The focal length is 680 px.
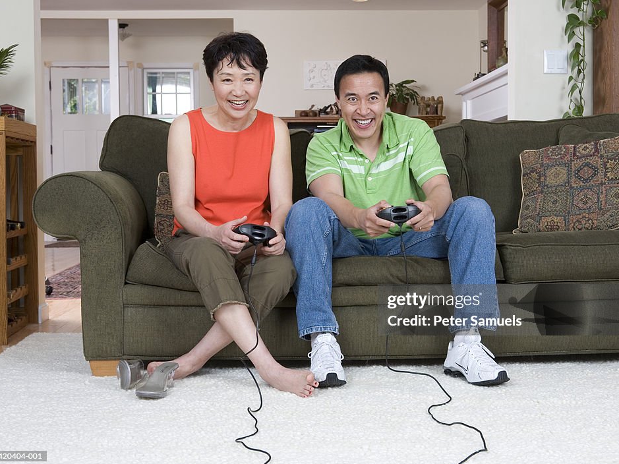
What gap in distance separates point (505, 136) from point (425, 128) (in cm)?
73

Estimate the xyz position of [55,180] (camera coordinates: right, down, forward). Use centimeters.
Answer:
(-78, -16, 210)

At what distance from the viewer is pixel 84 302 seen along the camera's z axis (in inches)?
83.3

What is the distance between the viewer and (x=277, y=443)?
148cm

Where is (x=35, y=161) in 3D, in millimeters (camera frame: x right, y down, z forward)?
(-1281, -328, 3183)

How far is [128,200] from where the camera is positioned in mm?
2281

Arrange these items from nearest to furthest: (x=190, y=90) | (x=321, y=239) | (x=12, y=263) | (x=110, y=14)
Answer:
(x=321, y=239)
(x=12, y=263)
(x=110, y=14)
(x=190, y=90)

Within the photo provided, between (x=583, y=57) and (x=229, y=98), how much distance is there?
242 cm

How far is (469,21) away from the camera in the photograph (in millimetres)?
7310

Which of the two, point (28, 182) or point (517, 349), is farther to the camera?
point (28, 182)

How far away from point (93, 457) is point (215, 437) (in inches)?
10.4

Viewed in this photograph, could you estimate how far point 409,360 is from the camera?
2303 mm

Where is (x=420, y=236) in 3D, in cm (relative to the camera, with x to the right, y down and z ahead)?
(35, 2, 216)

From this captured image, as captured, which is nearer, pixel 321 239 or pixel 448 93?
pixel 321 239

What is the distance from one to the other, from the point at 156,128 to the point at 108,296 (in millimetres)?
813

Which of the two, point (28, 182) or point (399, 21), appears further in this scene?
point (399, 21)

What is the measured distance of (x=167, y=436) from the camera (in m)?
1.53

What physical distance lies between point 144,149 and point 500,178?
1423 millimetres

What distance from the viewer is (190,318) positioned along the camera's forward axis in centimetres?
213

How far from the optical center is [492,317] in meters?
2.06

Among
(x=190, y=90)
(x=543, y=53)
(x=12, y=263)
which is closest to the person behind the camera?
(x=12, y=263)

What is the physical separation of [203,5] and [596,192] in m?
5.41

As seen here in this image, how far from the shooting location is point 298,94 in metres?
7.25
